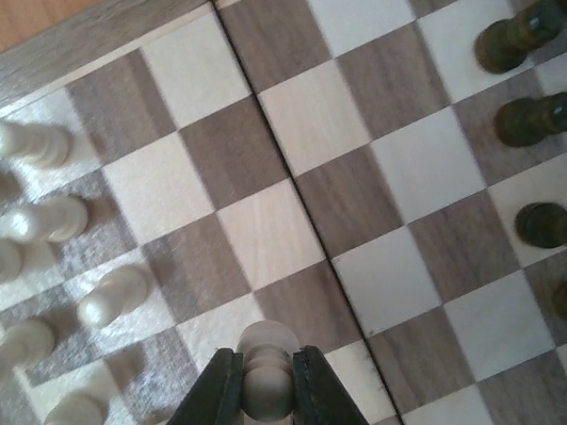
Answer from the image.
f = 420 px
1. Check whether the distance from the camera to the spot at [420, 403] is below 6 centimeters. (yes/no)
no
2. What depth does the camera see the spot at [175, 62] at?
Roughly 14.0 centimeters.
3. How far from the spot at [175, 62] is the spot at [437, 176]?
roughly 9.7 centimeters
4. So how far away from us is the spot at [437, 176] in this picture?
14.4 centimeters from the camera.
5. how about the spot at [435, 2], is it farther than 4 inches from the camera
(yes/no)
yes
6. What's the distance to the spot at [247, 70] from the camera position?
I'd say 14.1 centimeters.
